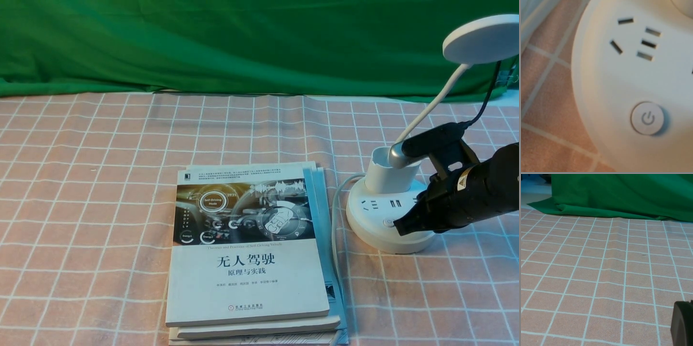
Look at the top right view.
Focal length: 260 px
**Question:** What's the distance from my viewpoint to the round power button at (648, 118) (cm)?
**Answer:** 11.5cm.

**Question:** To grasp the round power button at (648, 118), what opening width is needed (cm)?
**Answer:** 1.5cm.

